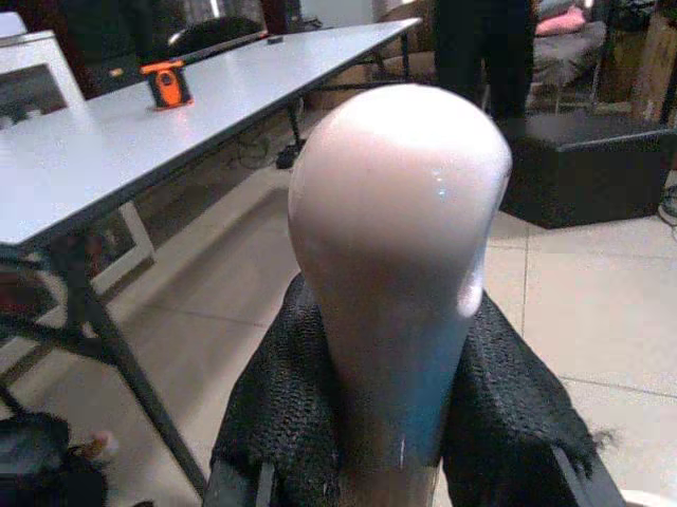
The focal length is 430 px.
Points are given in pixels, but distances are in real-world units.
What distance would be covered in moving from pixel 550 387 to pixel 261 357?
4.3cm

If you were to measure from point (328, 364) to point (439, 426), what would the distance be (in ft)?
0.069

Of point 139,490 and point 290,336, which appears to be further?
point 139,490

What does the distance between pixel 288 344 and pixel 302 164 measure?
0.089ft

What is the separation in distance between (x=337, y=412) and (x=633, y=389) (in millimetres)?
1041

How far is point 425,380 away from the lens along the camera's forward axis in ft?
0.194

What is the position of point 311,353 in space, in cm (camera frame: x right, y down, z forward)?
(-0.4, 1.4, 6.3)

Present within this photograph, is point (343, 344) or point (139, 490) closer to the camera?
point (343, 344)

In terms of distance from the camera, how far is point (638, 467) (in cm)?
77.4

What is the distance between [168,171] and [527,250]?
1.037 m

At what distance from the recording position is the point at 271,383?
0.198 feet

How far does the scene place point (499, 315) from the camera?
72 millimetres

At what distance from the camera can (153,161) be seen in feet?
2.004

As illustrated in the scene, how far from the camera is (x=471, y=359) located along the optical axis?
6.5 centimetres

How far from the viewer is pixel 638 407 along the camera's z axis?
851 mm

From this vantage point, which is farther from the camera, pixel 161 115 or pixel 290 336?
pixel 161 115

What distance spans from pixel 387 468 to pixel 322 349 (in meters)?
0.026

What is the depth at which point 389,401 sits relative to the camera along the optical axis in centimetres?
6.1

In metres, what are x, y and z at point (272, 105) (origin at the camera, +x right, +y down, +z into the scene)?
(-0.124, -0.268, 0.772)

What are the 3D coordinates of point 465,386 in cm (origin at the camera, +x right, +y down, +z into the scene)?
(1.9, 2.0, 6.5)

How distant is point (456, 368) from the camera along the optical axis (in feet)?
0.220
